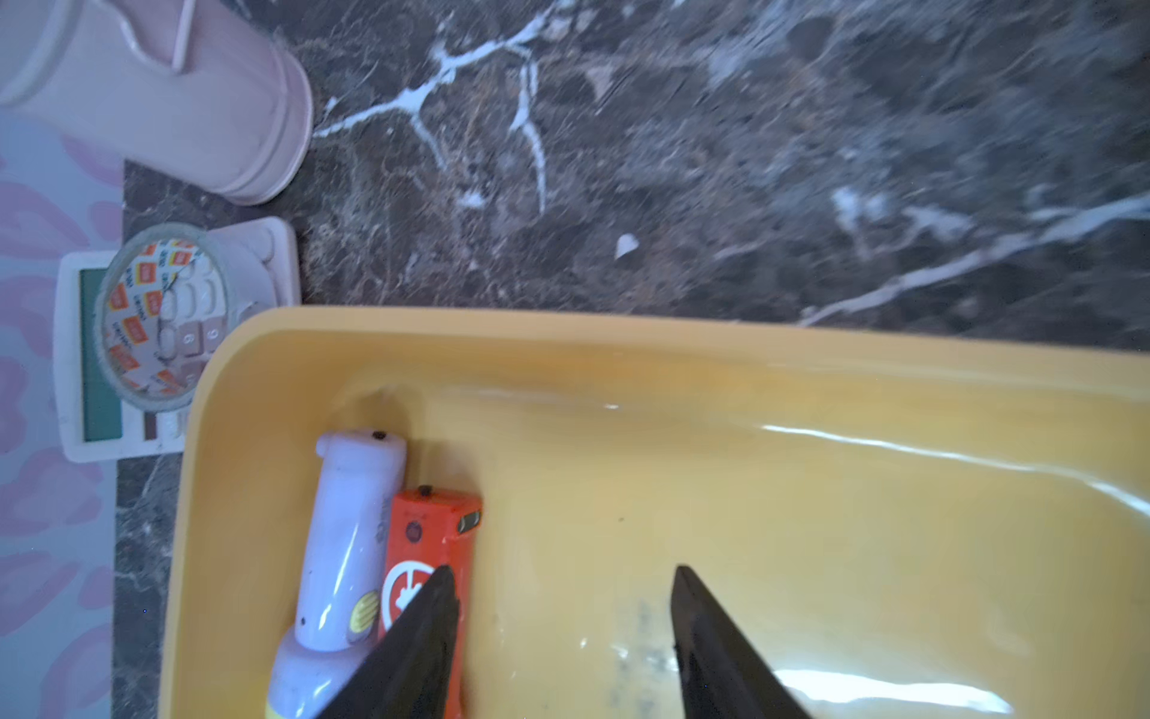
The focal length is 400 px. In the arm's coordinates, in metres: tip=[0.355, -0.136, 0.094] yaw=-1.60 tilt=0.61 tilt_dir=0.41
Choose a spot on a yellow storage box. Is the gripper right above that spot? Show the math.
Yellow storage box: at (683, 472)
Where the gripper would land: (617, 497)
Gap right in the picture ~ 0.028 m
Gap up in the picture ~ 0.012 m
Picture right, in the arm's axes = (cos(yaw), sin(yaw)) = (cos(-1.60), sin(-1.60)) = (-0.029, -1.000)
Picture up, in the arm's axes = (-sin(yaw), cos(yaw)) = (1.000, -0.029)
Move = gap right * picture right + gap up * picture up = 0.028 * (-0.029, -1.000) + 0.012 * (1.000, -0.029) = (0.011, -0.028) m
Target = tip + move = (0.355, -0.136) + (0.011, -0.028) = (0.366, -0.164) m
Length of the move = sqrt(0.011**2 + (-0.028)**2) = 0.030 m
Lined up (within 0.02 m)? 0.030 >= 0.02, so no
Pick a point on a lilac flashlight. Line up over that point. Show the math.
Lilac flashlight: at (349, 540)
Where the gripper would land: (617, 497)
Gap right in the picture ~ -0.116 m
Gap up in the picture ~ -0.019 m
Picture right, in the arm's axes = (cos(yaw), sin(yaw)) = (cos(-1.60), sin(-1.60)) = (-0.029, -1.000)
Picture up, in the arm's axes = (-sin(yaw), cos(yaw)) = (1.000, -0.029)
Move = gap right * picture right + gap up * picture up = -0.116 * (-0.029, -1.000) + (-0.019) * (1.000, -0.029) = (-0.016, 0.117) m
Target = tip + move = (0.355, -0.136) + (-0.016, 0.117) = (0.339, -0.019) m
Length of the move = sqrt((-0.016)**2 + 0.117**2) = 0.118 m
Lined up before moving (within 0.02 m)? 0.118 >= 0.02, so no
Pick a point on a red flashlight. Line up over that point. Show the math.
Red flashlight: at (429, 529)
Where the gripper would land: (617, 497)
Gap right in the picture ~ -0.077 m
Gap up in the picture ~ -0.012 m
Picture right, in the arm's axes = (cos(yaw), sin(yaw)) = (cos(-1.60), sin(-1.60)) = (-0.029, -1.000)
Picture up, in the arm's axes = (-sin(yaw), cos(yaw)) = (1.000, -0.029)
Move = gap right * picture right + gap up * picture up = -0.077 * (-0.029, -1.000) + (-0.012) * (1.000, -0.029) = (-0.010, 0.077) m
Target = tip + move = (0.355, -0.136) + (-0.010, 0.077) = (0.345, -0.059) m
Length of the move = sqrt((-0.010)**2 + 0.077**2) = 0.078 m
Lined up before moving (within 0.02 m)? 0.078 >= 0.02, so no
